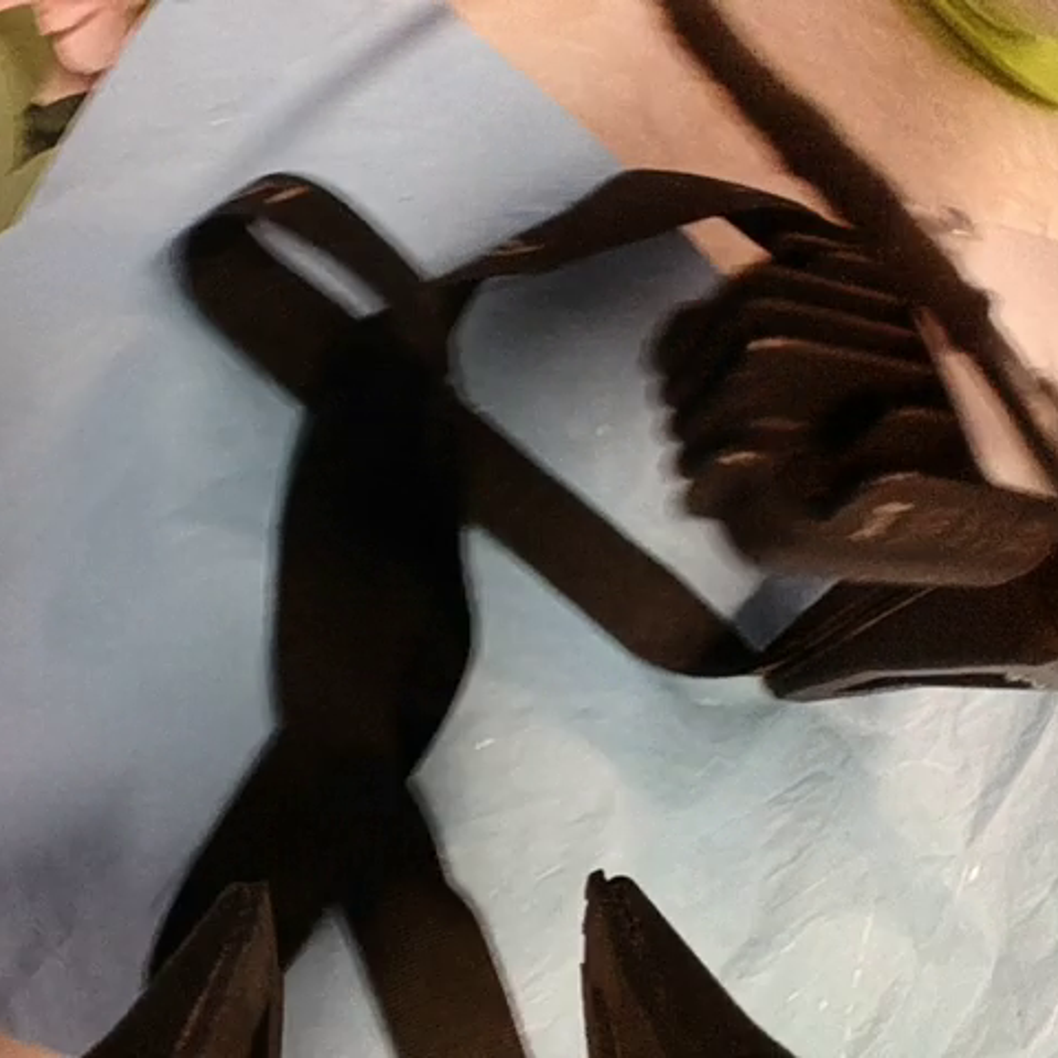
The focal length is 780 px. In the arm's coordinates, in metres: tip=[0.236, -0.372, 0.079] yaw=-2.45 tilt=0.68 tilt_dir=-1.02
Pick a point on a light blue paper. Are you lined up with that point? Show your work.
Light blue paper: at (951, 909)
Spot straight below the gripper: (399, 840)
Error right in the picture ≈ 0.161 m
Error up in the picture ≈ -0.046 m
Picture right, in the arm's axes = (cos(yaw), sin(yaw)) = (cos(-2.45), sin(-2.45)) = (-0.770, -0.638)
Picture up, in the arm's axes = (-sin(yaw), cos(yaw)) = (0.638, -0.770)
Move = error right × picture right + error up × picture up = 0.161 × (-0.770, -0.638) + (-0.046) × (0.638, -0.770) = (-0.153, -0.067) m
Goal = tip + move = (0.236, -0.372) + (-0.153, -0.067) = (0.083, -0.439) m
Length of the move = √((-0.153)² + (-0.067)²) = 0.167 m
Lined up (within 0.02 m)? 0.167 ≥ 0.02, so no
